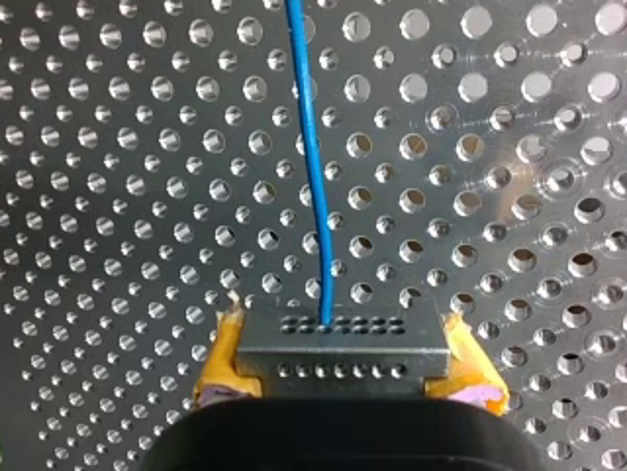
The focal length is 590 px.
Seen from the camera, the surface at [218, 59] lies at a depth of 0.226 metres.
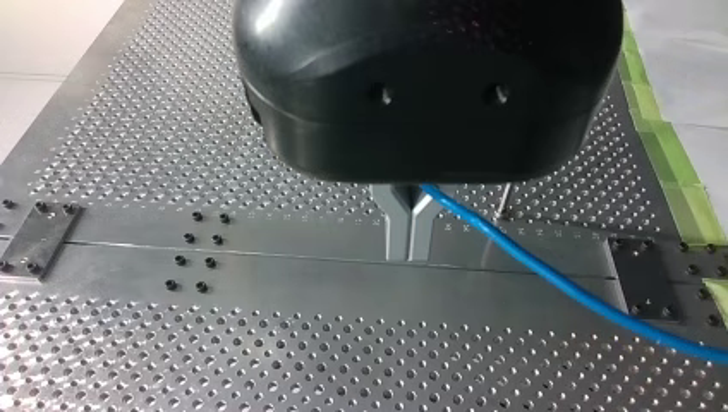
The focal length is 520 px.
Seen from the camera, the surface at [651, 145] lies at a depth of 0.671 metres.
